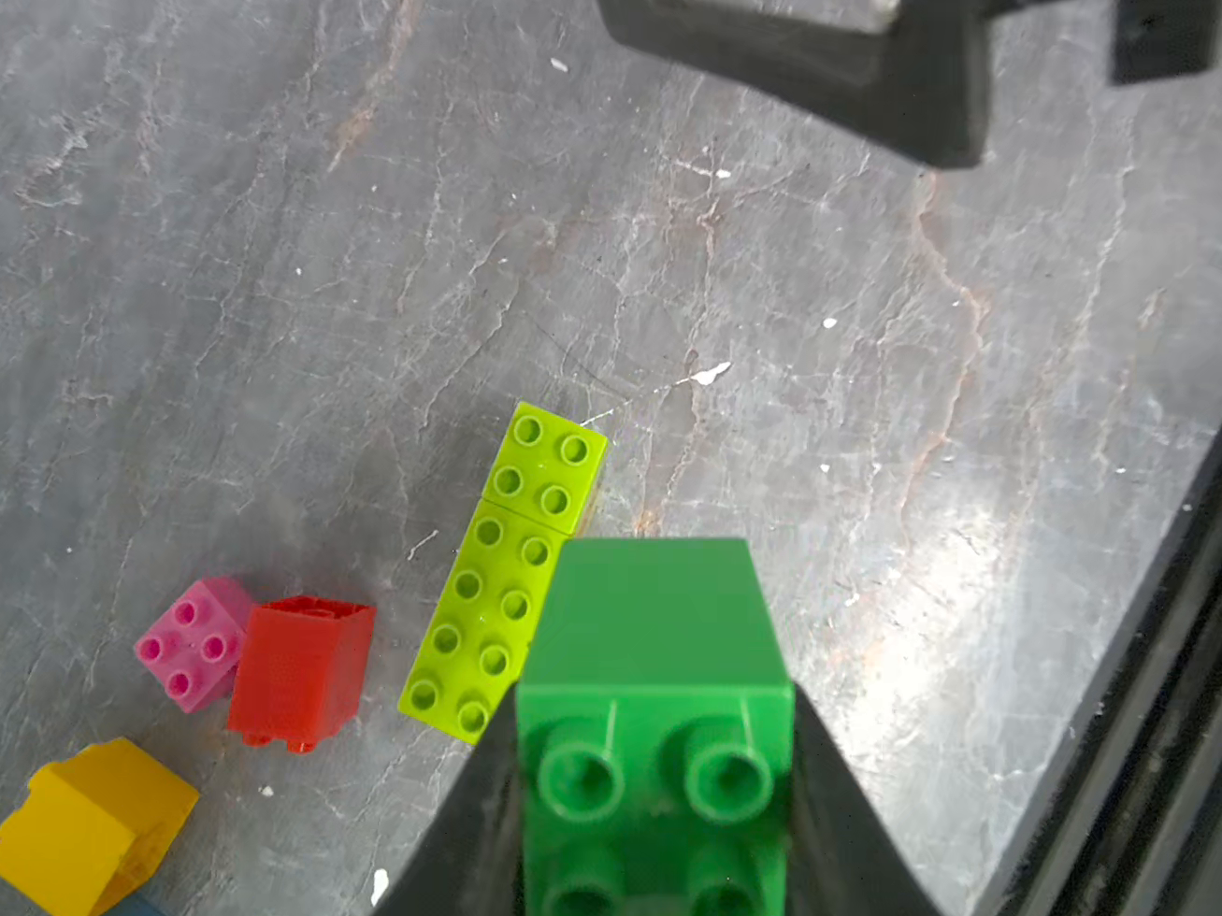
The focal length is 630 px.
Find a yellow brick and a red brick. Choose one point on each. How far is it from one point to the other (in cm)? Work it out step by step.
Yellow brick: at (92, 826), depth ≈ 20.9 cm
Red brick: at (301, 671), depth ≈ 21.7 cm
Gap in the image plane ≈ 8.0 cm
Depth gap = 21.7 - 20.9 = 0.8 cm
Total distance = √(gap in the image plane² + depth gap²) = √(8.0² + 0.8²) = 8.0 cm
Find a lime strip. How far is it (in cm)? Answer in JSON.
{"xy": [486, 621], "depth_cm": 19.4}
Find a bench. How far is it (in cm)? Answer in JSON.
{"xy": [150, 157], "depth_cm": 28.1}
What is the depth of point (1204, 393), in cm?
26.4
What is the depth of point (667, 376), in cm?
26.6
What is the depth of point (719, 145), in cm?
28.3
